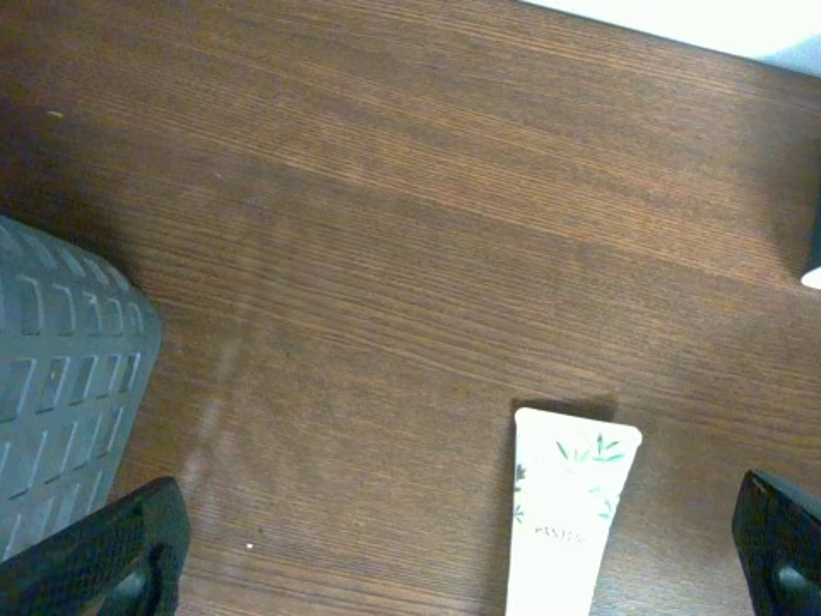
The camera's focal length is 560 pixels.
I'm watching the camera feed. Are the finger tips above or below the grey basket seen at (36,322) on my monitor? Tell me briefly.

In the shot, the finger tips are below the grey basket seen at (36,322).

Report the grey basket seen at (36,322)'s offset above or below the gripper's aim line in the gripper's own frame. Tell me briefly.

Go 2.7 centimetres down.

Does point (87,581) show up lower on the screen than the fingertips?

Yes.

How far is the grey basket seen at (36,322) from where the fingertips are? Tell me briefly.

I estimate 20.8 centimetres.

